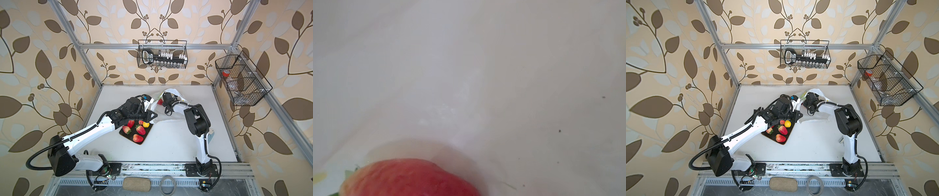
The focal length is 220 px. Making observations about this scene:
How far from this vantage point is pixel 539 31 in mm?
120

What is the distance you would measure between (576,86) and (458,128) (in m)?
0.081

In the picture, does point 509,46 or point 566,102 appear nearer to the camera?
point 566,102

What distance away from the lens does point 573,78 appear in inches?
4.07

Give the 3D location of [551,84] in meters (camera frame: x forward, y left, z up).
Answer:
(0.111, -0.044, 0.007)

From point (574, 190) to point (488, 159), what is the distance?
0.176 feet

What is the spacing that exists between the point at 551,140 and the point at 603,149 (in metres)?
0.026

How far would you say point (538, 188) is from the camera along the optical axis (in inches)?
4.35

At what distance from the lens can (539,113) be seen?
0.375 feet

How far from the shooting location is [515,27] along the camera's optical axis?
13.1cm

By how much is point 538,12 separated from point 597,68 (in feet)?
0.153

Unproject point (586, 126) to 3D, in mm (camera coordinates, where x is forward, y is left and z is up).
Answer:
(96, -57, -13)

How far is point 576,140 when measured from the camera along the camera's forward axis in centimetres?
9.9

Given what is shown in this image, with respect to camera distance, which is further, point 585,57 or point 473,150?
point 473,150

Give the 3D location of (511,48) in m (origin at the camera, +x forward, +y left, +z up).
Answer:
(0.131, -0.025, 0.027)

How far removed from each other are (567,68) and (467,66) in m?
0.067

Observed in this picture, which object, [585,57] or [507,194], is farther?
[507,194]

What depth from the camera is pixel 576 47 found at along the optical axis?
0.342 feet

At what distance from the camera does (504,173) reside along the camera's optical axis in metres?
0.126

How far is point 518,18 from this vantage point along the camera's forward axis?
13.0 cm

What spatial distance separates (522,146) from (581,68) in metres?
0.051
